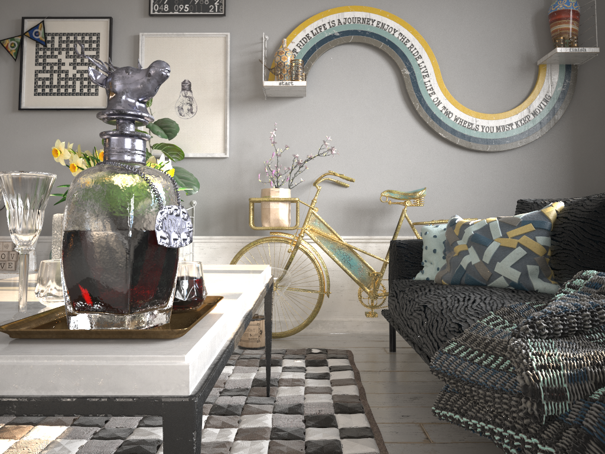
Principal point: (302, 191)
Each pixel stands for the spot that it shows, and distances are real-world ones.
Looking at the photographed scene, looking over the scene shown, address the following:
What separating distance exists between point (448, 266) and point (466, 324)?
29.6 inches

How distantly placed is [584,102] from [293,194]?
1945 millimetres

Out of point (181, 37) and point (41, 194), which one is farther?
point (181, 37)

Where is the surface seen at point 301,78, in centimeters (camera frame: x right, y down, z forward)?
(-1, -67, 312)

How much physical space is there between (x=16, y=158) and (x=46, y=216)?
42cm

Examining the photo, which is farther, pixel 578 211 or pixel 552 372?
pixel 578 211

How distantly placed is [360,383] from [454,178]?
1.63 metres

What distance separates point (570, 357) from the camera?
87 centimetres

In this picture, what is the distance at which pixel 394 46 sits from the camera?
3332 millimetres

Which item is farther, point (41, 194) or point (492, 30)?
point (492, 30)

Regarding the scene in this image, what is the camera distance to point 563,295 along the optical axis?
129cm

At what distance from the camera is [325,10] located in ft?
11.1

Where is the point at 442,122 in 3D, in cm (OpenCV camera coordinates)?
(88, -43, 330)

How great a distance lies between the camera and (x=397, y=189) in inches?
130

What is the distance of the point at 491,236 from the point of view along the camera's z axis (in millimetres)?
2125

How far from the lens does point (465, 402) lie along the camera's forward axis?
1131 mm

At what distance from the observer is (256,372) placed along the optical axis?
230cm

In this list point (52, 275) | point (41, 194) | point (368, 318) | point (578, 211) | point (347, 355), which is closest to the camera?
point (41, 194)

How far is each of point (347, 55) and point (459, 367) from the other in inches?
99.1

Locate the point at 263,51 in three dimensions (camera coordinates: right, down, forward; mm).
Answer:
(-249, -899, 3369)

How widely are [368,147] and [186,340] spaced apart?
2760 millimetres

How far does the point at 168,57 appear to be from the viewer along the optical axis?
3.35m

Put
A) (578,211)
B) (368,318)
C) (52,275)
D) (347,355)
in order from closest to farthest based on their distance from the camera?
(52,275), (578,211), (347,355), (368,318)
